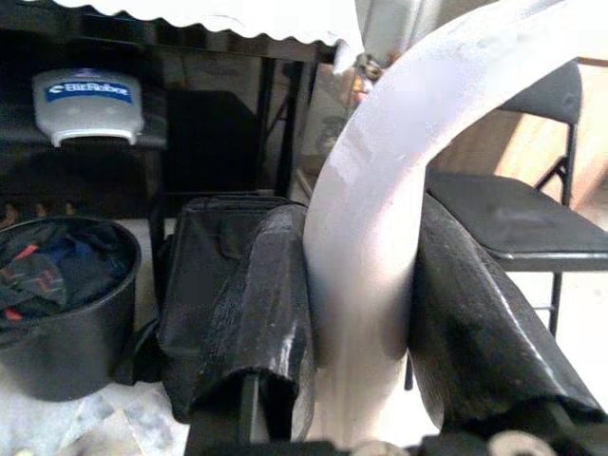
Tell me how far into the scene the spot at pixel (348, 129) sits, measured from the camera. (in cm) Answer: 6.3 cm
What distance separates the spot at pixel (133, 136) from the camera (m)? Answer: 0.685 m
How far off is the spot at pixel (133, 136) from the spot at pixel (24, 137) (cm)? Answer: 17.4 cm
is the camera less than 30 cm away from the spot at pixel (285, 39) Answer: No
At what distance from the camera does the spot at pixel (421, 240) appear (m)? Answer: 0.067 m
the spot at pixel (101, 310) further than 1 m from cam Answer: No
